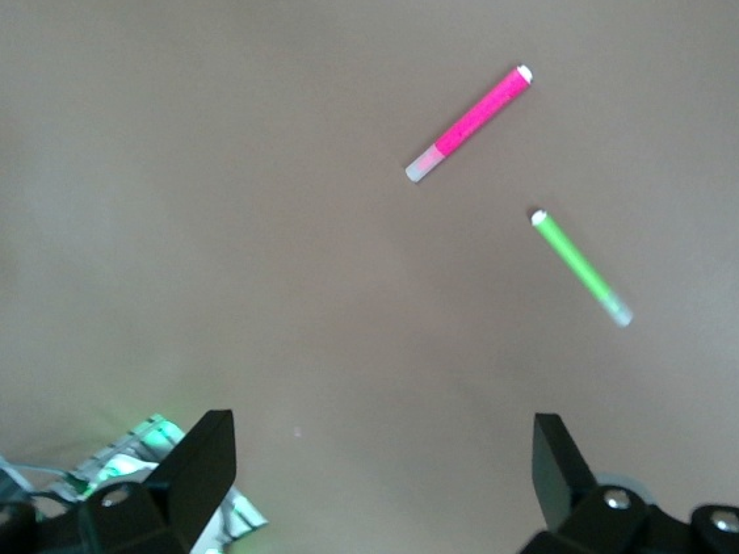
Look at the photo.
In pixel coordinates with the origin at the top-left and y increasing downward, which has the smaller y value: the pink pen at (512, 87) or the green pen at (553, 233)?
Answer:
the pink pen
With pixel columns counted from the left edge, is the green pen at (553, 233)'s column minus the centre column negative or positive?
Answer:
positive
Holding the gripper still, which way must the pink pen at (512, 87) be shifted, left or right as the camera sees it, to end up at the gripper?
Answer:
left
